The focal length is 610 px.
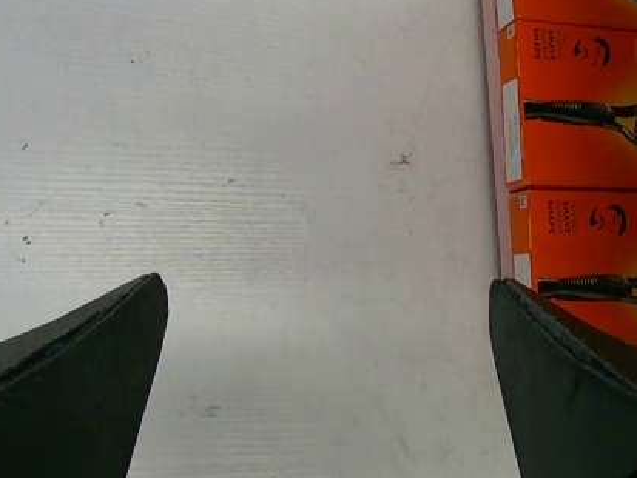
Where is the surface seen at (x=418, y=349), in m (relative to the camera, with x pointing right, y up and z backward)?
(0.061, -0.067, -0.370)

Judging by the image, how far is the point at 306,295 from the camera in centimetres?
36.0

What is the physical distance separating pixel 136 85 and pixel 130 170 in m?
0.050

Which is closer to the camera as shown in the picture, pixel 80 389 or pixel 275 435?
pixel 80 389

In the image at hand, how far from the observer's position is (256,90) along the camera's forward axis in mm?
364

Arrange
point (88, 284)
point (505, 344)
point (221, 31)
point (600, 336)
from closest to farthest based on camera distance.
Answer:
point (600, 336) → point (505, 344) → point (88, 284) → point (221, 31)

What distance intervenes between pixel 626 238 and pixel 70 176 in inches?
12.63

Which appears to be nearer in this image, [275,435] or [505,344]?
[505,344]

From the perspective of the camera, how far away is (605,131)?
13.88 inches

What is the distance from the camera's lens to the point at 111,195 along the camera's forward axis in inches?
13.51

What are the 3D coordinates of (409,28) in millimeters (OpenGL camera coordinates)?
(59, 137, -387)

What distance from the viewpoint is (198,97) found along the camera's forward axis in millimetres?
357

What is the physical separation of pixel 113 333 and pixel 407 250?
0.273m

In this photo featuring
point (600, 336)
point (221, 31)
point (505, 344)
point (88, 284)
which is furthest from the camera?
point (221, 31)

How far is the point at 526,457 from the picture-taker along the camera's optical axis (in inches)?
4.68

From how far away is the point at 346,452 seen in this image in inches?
14.02

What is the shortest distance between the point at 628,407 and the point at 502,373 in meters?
0.065

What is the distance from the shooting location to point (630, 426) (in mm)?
75

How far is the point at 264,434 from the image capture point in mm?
349

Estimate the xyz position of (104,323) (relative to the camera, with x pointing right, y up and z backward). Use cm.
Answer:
(-3.9, -1.5, -11.4)

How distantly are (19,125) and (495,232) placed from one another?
0.289 meters

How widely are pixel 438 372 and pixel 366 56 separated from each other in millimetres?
202

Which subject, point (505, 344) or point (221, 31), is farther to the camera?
point (221, 31)
